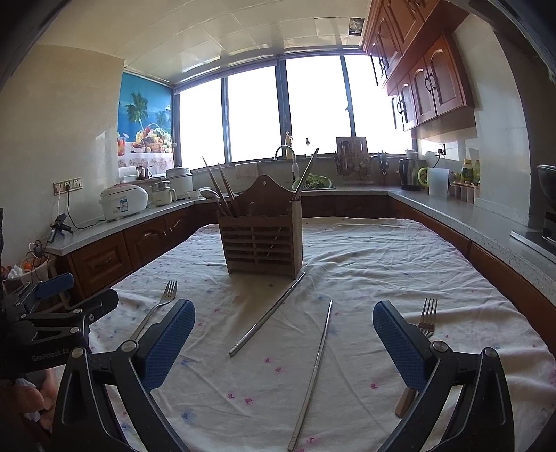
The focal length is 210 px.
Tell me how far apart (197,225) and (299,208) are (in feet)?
4.66

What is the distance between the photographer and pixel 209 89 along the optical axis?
1940 millimetres

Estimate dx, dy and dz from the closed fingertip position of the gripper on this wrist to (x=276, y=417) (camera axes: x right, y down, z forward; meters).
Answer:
(-0.007, 0.115, 0.005)

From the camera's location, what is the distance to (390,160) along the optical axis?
5.063ft

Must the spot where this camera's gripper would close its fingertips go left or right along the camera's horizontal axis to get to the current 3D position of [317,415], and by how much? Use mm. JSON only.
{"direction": "right", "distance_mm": 29}

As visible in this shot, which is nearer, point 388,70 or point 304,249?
point 304,249

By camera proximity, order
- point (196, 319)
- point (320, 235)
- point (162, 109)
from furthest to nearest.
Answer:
point (162, 109), point (320, 235), point (196, 319)

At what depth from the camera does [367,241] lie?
1.730 ft

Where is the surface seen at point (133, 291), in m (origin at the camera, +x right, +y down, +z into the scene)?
(-0.303, 0.106, 0.348)

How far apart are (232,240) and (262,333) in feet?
0.65

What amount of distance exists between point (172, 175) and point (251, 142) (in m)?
0.88

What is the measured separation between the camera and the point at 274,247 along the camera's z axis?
0.38m

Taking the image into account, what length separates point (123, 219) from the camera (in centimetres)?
106.3

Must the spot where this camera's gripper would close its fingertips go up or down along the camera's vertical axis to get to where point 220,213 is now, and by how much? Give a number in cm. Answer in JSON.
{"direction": "up", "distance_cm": 8.4}

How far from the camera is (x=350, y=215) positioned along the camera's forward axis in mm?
1352

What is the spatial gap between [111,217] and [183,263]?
1056 millimetres

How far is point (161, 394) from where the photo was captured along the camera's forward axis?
14.6 cm

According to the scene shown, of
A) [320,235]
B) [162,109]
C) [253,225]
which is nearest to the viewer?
[253,225]

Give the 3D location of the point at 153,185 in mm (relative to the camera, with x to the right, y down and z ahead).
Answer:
(-1026, -420, 1444)

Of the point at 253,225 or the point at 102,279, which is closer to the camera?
the point at 253,225

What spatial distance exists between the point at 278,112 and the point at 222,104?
651 millimetres

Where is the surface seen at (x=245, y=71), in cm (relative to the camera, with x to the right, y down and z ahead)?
(-40.5, -182.7, 179.0)

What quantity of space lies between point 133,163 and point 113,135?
403 millimetres

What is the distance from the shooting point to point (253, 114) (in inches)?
77.74

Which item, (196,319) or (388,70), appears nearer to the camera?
(196,319)

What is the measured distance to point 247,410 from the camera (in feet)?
0.47

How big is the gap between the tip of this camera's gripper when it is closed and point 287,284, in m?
0.23
